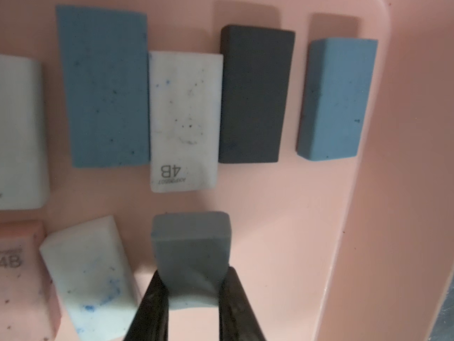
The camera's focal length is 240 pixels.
Give me the width of the blue eraser at x=103, y=37, please. Roughly is fine.

23 mm.

the small white eraser at x=185, y=75, width
Roughly is fine.

23 mm.

I want to know how far the shallow salmon-pink plastic storage box at x=352, y=231 is from the blue eraser at x=103, y=37. Roughly is fine.

129 mm.

